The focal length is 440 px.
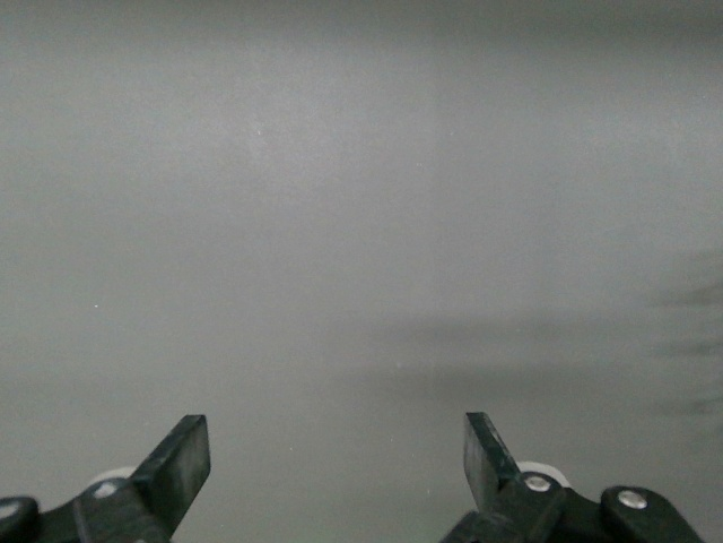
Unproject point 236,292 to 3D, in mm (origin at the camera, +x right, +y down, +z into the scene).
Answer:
(-160, 20, 547)

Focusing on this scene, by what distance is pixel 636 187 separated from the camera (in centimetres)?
52.3

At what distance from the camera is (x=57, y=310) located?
55.3cm

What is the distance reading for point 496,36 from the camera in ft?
1.64

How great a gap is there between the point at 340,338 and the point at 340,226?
0.461 feet

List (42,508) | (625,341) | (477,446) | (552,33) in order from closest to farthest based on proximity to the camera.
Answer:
(477,446) < (552,33) < (625,341) < (42,508)

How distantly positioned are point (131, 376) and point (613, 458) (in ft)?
2.11

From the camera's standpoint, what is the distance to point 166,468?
11.9 cm

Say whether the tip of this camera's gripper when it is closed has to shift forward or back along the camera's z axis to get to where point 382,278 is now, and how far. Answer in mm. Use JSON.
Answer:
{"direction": "forward", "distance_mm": 378}

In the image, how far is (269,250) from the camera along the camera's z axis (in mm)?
539

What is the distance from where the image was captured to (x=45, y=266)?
1.788 feet

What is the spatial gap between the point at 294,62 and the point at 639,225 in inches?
18.01

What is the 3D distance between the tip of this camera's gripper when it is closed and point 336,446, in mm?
444

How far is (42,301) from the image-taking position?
1.810 ft

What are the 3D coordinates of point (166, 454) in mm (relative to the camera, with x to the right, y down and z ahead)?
(-56, 50, 122)

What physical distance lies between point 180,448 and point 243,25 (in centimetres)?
51.1

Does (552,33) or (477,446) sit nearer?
(477,446)

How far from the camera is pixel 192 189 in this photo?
52.9 cm

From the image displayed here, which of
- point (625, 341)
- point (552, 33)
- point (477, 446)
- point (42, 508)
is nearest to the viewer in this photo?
point (477, 446)

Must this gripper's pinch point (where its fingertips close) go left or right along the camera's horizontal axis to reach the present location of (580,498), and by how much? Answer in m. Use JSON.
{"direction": "right", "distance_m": 0.063}

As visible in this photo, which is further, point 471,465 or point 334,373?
point 334,373

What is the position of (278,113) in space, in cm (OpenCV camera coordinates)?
(-10.2, -19.1, 51.4)

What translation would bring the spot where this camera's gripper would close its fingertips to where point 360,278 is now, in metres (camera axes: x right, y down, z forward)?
(0.005, -0.059, 0.378)

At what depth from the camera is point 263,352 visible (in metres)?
0.56

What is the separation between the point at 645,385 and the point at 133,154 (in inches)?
27.64

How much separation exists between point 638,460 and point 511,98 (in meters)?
0.49

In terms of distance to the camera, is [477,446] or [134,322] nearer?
[477,446]
